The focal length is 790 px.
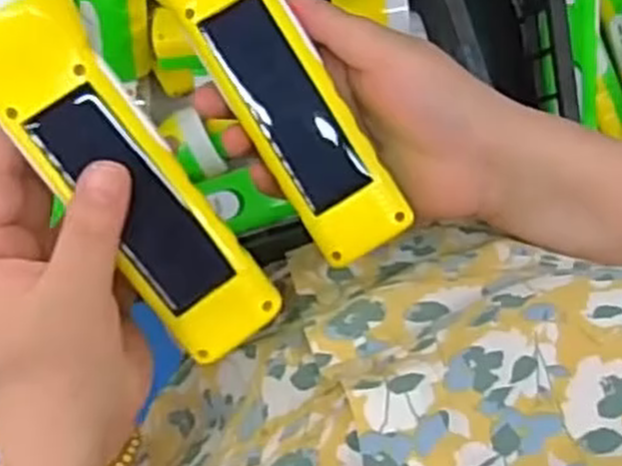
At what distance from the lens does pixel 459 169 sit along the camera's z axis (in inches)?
13.42

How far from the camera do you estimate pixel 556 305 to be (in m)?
0.26

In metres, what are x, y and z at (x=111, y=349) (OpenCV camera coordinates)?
(-0.075, 0.044, 0.328)

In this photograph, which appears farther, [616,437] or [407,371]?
[407,371]

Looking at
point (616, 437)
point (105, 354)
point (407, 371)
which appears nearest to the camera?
point (616, 437)

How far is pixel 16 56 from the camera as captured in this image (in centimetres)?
30.5

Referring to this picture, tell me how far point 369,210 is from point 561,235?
93 mm

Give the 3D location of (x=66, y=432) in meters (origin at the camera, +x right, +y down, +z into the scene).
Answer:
(-0.088, 0.073, 0.322)

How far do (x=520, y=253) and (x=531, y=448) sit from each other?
13.7 centimetres

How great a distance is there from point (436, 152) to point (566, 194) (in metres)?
0.06

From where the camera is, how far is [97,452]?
0.33 meters

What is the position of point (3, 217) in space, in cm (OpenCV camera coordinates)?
(-11.8, -0.7, 33.5)

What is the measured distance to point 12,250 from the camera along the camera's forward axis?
33.3 cm

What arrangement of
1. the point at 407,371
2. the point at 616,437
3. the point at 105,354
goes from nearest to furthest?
the point at 616,437
the point at 407,371
the point at 105,354

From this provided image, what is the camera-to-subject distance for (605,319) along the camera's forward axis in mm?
247

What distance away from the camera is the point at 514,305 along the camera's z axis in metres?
0.27

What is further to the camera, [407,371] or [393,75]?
[393,75]

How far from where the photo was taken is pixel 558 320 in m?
0.25

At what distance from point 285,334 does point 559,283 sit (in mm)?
128

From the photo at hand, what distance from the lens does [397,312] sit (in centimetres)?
32.1

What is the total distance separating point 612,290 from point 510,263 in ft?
0.30

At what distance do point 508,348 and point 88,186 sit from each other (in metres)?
0.16
